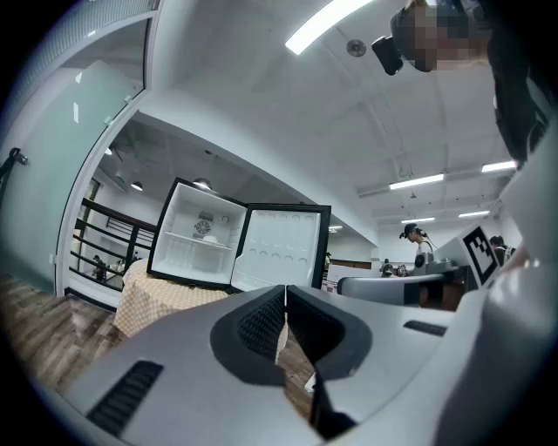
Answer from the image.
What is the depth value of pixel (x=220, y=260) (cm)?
Around 78.6 cm
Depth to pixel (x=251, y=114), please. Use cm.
Around 178.9 cm
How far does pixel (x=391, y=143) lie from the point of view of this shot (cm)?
Around 176.4 cm
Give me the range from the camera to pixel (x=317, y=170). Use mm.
Around 2632 mm
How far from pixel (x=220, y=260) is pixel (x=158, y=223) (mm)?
Around 436 mm
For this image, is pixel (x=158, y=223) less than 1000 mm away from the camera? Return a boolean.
True
